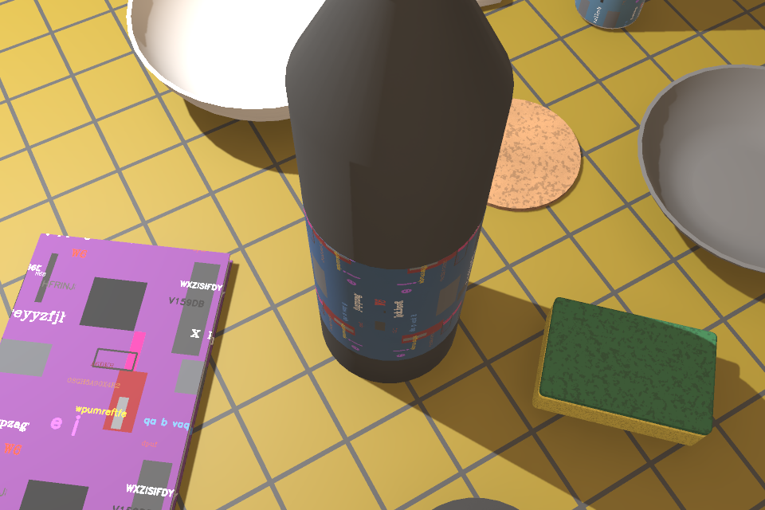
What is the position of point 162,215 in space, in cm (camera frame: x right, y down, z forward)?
(-15.3, -2.7, 54.0)

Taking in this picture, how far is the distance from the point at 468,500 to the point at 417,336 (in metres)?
0.094

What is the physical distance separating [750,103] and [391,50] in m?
0.413

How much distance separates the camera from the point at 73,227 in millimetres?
534

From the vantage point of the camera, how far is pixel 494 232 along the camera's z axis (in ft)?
1.758

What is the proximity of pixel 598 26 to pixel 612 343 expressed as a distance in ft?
0.943

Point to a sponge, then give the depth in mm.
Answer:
(627, 371), 457 mm

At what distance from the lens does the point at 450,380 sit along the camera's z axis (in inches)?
19.10

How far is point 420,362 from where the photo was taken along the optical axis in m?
0.462

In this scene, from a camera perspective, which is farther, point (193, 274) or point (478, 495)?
point (193, 274)

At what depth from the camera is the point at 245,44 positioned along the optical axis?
0.609 m

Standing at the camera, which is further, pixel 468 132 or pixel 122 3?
pixel 122 3

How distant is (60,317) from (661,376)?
37.0 centimetres

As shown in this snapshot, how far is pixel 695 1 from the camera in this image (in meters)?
0.642

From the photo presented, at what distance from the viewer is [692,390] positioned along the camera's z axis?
45.2 cm

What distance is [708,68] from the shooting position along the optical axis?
0.557m

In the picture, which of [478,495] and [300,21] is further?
[300,21]

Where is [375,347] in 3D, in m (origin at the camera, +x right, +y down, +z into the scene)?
(-0.004, 0.051, 0.432)
